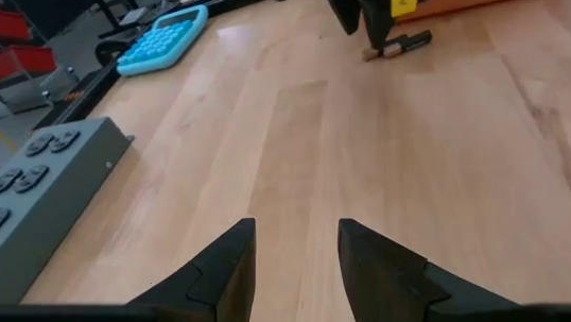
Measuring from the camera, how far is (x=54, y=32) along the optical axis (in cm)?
413.9

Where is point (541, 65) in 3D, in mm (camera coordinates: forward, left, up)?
(250, -182, 68)

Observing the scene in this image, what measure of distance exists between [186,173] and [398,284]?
0.26m

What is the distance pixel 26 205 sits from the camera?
0.28 metres

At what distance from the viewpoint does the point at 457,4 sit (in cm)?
33.5

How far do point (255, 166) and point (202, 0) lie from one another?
1.571 ft

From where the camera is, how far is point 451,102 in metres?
0.25

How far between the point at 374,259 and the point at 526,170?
16.3 cm

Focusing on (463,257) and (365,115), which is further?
(365,115)

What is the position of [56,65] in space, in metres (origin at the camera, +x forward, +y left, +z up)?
(3.725, 2.537, 1.059)

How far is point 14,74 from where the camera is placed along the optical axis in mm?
3443

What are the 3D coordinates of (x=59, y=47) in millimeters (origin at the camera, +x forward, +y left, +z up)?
(4443, 2979, 1499)

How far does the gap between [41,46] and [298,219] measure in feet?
14.84

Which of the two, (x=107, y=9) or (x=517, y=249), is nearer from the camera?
(x=517, y=249)

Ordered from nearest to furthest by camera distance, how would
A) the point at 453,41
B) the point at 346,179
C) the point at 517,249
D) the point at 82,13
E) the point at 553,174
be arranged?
1. the point at 517,249
2. the point at 553,174
3. the point at 346,179
4. the point at 453,41
5. the point at 82,13

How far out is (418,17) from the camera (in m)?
0.35

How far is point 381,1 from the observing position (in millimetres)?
236

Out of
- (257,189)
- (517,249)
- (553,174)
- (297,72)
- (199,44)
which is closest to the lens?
(517,249)

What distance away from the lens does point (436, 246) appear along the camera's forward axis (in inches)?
7.15

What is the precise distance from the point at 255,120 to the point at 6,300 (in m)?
0.24

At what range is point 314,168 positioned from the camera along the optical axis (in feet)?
0.83

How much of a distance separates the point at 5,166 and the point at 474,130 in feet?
1.42

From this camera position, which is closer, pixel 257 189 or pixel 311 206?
pixel 311 206
